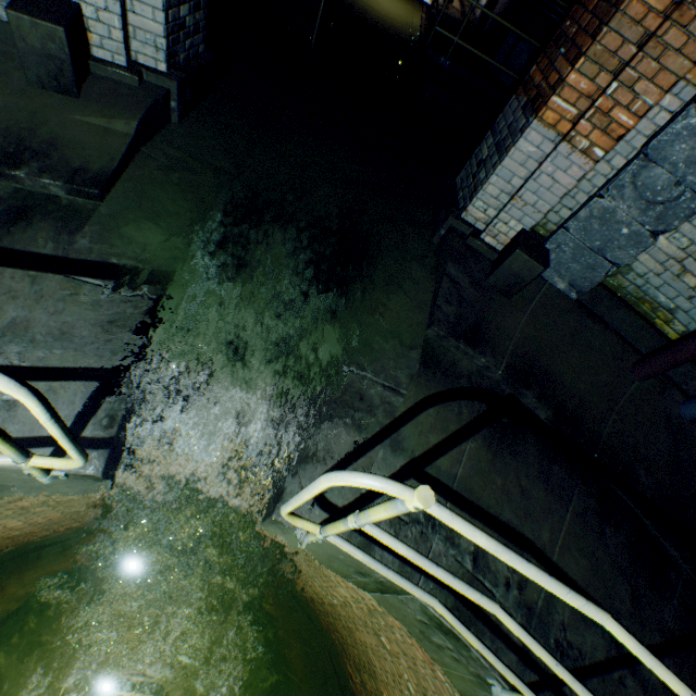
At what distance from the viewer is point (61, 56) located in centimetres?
259

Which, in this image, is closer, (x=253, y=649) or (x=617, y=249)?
(x=617, y=249)

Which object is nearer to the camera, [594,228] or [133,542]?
[594,228]

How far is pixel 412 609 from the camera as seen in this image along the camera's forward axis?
224cm

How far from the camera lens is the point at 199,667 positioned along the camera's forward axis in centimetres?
957

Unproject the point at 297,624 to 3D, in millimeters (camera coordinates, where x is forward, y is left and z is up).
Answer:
(7746, 1126, -6161)

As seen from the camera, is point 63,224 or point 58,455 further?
point 63,224

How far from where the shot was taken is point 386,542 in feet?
4.83

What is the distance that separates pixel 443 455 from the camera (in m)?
2.65

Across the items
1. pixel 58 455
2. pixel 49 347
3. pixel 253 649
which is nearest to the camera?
pixel 58 455

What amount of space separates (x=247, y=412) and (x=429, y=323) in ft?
5.97

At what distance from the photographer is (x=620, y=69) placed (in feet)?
8.90

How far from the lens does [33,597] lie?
855 cm

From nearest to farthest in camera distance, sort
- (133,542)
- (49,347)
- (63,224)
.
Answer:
1. (49,347)
2. (63,224)
3. (133,542)

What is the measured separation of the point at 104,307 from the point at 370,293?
2156 millimetres

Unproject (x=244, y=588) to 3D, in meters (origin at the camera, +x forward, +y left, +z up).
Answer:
(10.17, 3.04, -7.04)

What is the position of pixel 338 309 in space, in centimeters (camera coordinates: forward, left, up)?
(332, 9, 37)

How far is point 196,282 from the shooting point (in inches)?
113

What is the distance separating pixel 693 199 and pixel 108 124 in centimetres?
482

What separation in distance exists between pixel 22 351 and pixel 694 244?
16.9ft

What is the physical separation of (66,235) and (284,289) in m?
1.60

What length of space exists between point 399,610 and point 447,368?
1.88 m

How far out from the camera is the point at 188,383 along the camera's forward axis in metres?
2.58
